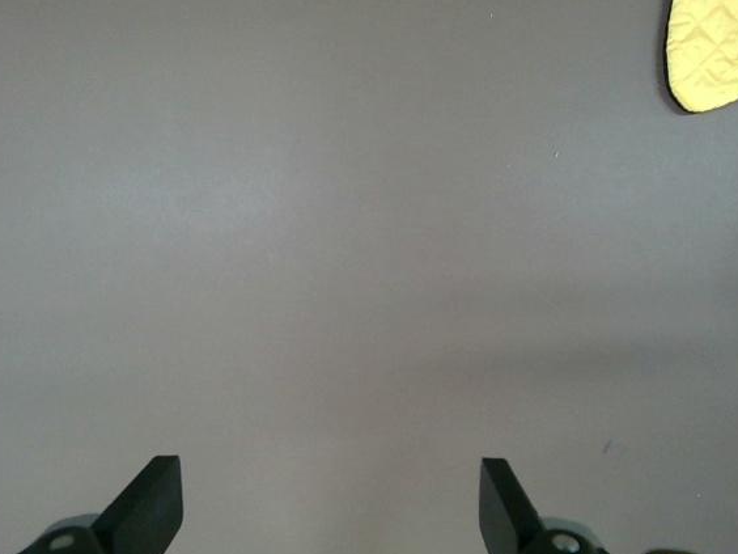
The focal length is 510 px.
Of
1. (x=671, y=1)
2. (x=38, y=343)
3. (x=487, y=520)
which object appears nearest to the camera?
(x=487, y=520)

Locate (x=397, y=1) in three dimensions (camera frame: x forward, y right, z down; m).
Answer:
(0.610, 0.033, -0.325)

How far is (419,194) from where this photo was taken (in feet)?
2.058

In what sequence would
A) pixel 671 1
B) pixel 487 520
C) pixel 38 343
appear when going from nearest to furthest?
1. pixel 487 520
2. pixel 671 1
3. pixel 38 343

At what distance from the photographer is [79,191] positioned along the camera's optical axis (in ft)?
2.081

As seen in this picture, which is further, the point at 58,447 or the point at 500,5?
the point at 58,447

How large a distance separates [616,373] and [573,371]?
0.182ft

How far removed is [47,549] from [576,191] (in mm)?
635

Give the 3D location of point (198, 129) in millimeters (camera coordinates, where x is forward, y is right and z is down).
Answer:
(625, -210, -181)

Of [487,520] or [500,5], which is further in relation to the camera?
[500,5]

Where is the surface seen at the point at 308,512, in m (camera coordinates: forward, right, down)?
(0.664, -0.081, 0.316)

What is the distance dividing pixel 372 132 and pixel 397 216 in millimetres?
105

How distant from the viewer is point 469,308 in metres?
0.638

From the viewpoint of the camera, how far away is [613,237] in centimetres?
62.9

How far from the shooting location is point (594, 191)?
625 millimetres

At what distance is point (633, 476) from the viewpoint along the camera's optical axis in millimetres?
654

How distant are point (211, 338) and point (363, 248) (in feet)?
0.744

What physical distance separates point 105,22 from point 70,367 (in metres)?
0.434

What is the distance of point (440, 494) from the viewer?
659 mm

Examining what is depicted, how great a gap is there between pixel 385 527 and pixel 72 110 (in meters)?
0.667

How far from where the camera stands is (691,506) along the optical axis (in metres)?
0.656

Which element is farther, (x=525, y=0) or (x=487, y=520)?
(x=525, y=0)

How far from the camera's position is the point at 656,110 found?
61.5 centimetres
